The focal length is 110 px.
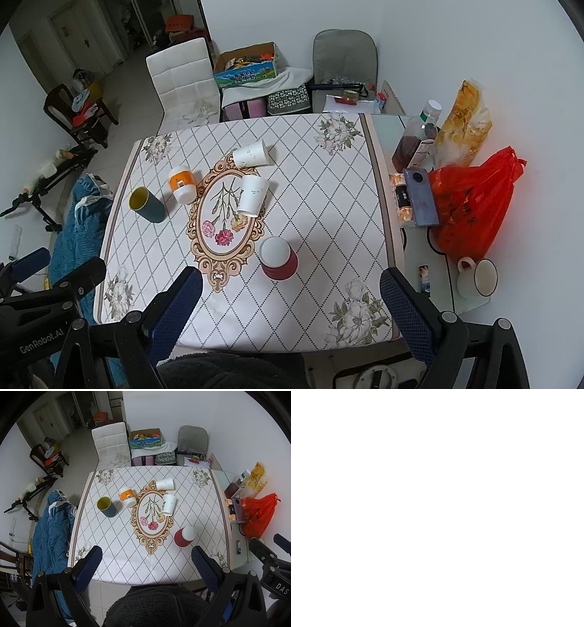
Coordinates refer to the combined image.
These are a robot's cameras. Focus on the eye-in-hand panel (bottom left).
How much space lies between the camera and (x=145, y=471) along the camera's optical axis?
66.6cm

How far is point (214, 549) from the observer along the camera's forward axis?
456 millimetres

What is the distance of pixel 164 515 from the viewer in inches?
21.41

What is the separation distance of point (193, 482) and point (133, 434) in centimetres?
96.0

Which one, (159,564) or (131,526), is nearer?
(159,564)

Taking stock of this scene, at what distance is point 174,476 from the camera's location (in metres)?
0.64

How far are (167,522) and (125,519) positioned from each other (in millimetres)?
203

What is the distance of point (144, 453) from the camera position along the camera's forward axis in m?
1.06

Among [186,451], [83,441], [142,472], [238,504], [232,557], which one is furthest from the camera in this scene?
[83,441]

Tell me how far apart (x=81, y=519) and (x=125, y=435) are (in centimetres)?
99.1

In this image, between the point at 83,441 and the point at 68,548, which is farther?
the point at 83,441

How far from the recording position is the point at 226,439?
0.65 m

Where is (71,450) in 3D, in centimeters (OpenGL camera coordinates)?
(-201.0, 172.5, -213.3)

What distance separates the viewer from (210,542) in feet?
1.55

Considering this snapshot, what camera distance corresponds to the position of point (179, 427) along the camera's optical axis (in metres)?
0.94

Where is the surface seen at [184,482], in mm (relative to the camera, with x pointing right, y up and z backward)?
(233, 194, -621)

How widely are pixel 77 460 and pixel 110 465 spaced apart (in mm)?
1452

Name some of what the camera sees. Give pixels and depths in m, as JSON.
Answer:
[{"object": "patterned table", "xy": [127, 554], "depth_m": 0.477}, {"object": "red cup", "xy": [184, 536], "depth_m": 0.392}, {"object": "orange-and-white cup", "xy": [127, 496], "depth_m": 0.517}, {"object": "blue blanket", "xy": [51, 532], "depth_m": 0.749}]
